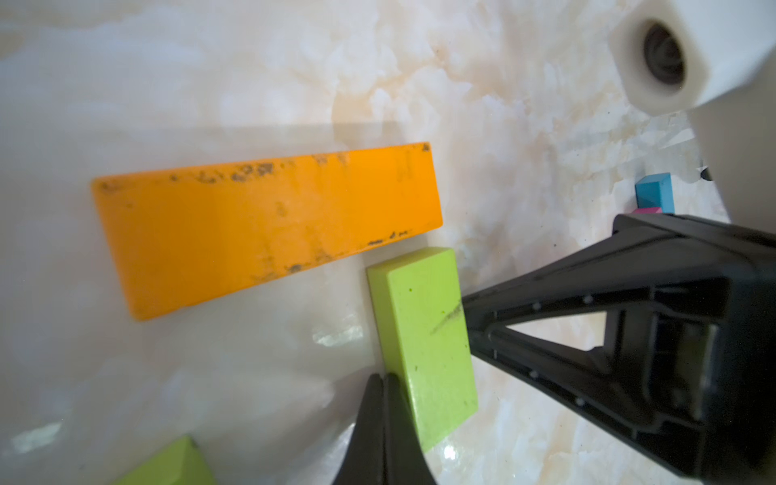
Operator: How long is the orange block at x=268, y=226 physically (centimetres)? A rough figure will do. Format: JSON
Robot: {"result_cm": 8}
Operator: Depth-wise, the green block at x=423, y=335 or the orange block at x=268, y=226: which comes first? Format: JSON
Robot: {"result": "orange block"}
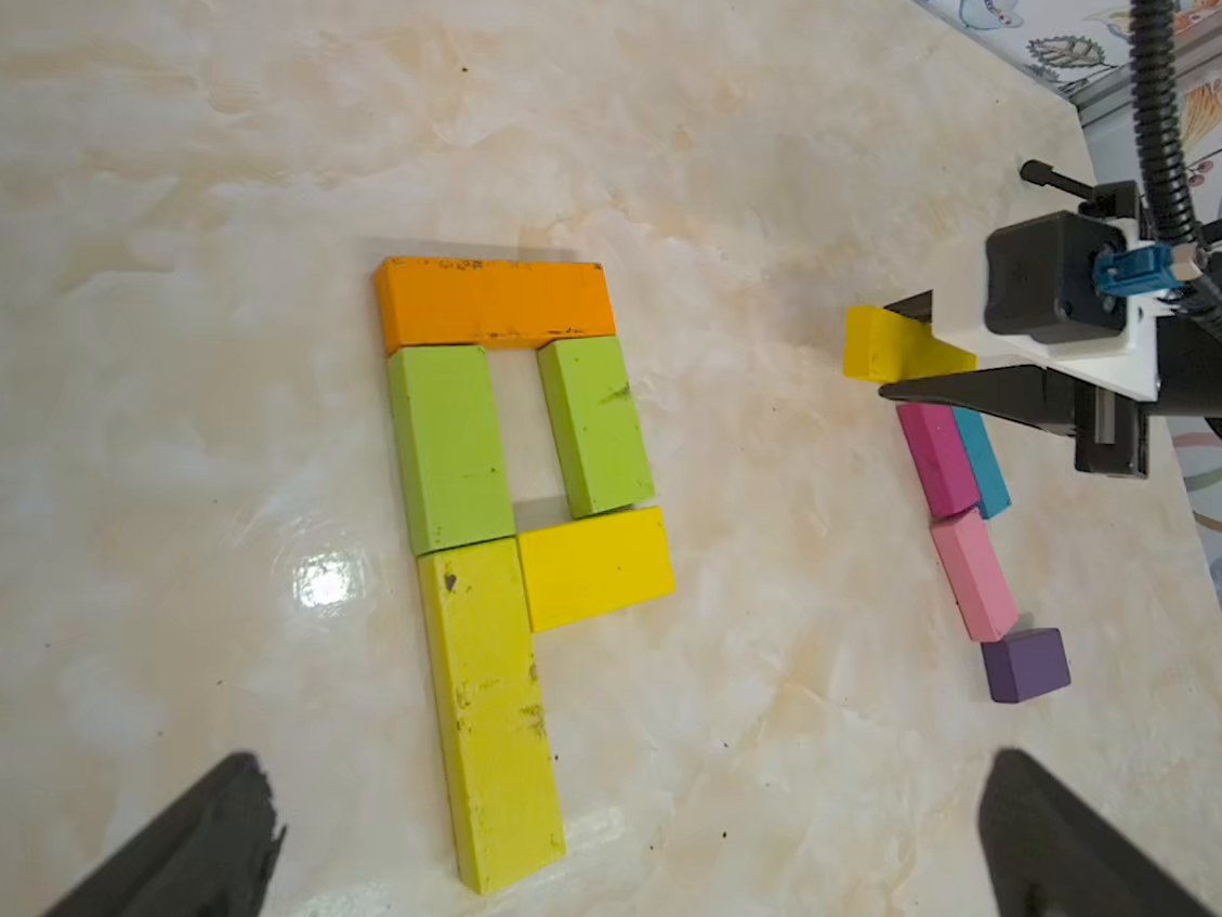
Operator: Depth-wise, the orange block at x=497, y=303 or the long yellow stem at x=497, y=717: which comes first? Format: JSON
Robot: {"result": "long yellow stem"}
